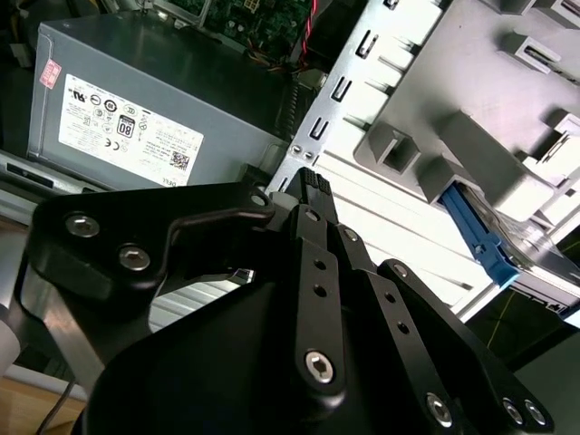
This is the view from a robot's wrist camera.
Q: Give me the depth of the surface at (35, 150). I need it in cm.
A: Maybe 21.3 cm.
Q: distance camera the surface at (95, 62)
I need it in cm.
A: 18.4 cm or so.
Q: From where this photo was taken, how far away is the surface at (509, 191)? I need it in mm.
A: The surface at (509, 191) sits about 225 mm away.
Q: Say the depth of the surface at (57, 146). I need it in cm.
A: The camera is 21.1 cm from the surface at (57, 146).
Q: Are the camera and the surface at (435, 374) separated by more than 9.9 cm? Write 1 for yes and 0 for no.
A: 0
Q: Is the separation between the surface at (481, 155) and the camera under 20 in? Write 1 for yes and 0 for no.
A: 1
